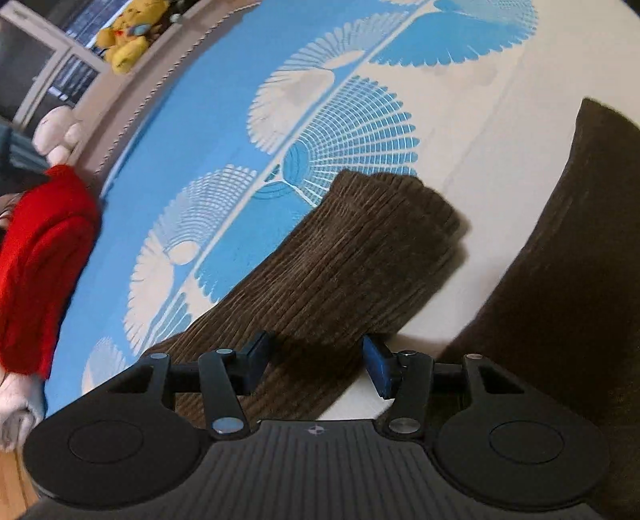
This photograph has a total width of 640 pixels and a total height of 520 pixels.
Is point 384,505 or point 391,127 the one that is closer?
point 384,505

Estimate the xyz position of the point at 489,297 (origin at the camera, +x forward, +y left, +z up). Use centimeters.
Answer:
(13.6, -8.5, -1.2)

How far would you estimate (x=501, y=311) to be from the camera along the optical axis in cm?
13.1

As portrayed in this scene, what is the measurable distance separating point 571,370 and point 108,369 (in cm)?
45.5

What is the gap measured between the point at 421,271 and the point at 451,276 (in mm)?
19

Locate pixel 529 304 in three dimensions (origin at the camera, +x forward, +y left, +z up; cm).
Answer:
(12.4, -10.3, -1.5)

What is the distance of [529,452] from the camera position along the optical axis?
0.139 feet

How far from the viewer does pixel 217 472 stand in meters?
0.043

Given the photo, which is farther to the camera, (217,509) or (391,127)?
(391,127)

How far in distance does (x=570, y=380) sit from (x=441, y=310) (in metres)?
0.082

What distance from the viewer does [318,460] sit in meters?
0.048

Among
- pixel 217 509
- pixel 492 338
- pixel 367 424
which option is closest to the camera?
pixel 217 509

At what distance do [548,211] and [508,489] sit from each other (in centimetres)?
14.7

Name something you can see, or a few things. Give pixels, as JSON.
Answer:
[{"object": "pant leg", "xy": [340, 256]}]

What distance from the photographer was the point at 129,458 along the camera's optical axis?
4.1 cm

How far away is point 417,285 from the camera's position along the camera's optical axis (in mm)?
150

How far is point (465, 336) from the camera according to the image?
0.138 m

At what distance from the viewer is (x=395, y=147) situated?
0.630 ft
